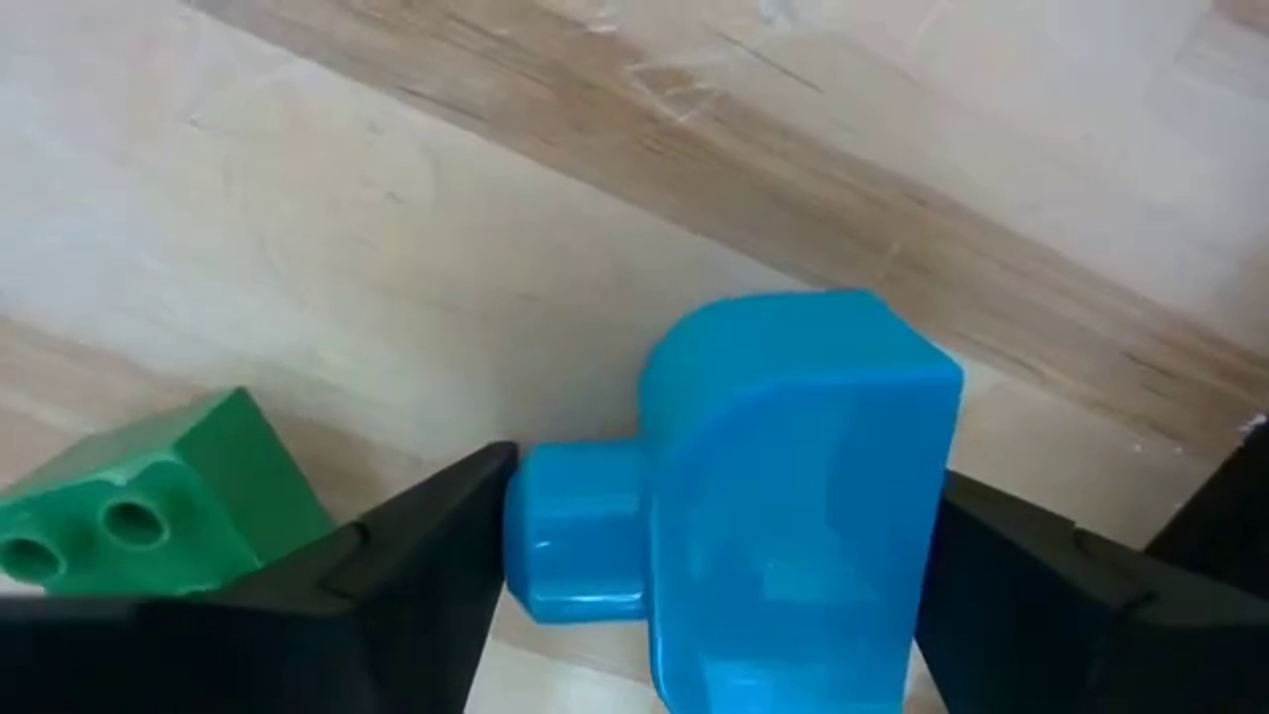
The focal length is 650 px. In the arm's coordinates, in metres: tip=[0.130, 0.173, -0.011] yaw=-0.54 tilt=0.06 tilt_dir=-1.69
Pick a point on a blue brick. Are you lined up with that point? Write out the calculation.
Blue brick: pixel (796, 518)
Going straight down, the gripper lands at: (698, 471)
Gap right in the picture ~ 0.009 m
Gap up in the picture ~ 0.011 m, ignoring height (the point only appears below the landing spot because of the viewpoint)
Picture right, in the arm's axes = (cos(yaw), sin(yaw)) = (cos(-0.54), sin(-0.54)) = (0.858, -0.514)
Picture up, in the arm's axes = (-sin(yaw), cos(yaw)) = (0.514, 0.858)
Move = gap right * picture right + gap up * picture up = 0.009 * (0.858, -0.514) + 0.011 * (0.514, 0.858) = (0.013, 0.005) m
Goal = tip + move = (0.130, 0.173) + (0.013, 0.005) = (0.143, 0.178) m
Length of the move = sqrt(0.013**2 + 0.005**2) = 0.014 m
Lined up (within 0.02 m)? 0.014 < 0.02, so yes
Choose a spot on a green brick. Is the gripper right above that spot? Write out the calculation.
Green brick: pixel (137, 504)
Going straight down, the gripper lands at: (698, 471)
Gap right in the picture ~ -0.079 m
Gap up in the picture ~ 0.007 m, ignoring height (the point only appears below the landing spot because of the viewpoint)
Picture right, in the arm's axes = (cos(yaw), sin(yaw)) = (cos(-0.54), sin(-0.54)) = (0.858, -0.514)
Picture up, in the arm's axes = (-sin(yaw), cos(yaw)) = (0.514, 0.858)
Move = gap right * picture right + gap up * picture up = -0.079 * (0.858, -0.514) + 0.007 * (0.514, 0.858) = (-0.064, 0.047) m
Goal = tip + move = (0.130, 0.173) + (-0.064, 0.047) = (0.066, 0.220) m
Length of the move = sqrt((-0.064)**2 + 0.047**2) = 0.079 m
Lined up (within 0.02 m)? 0.079 >= 0.02, so no
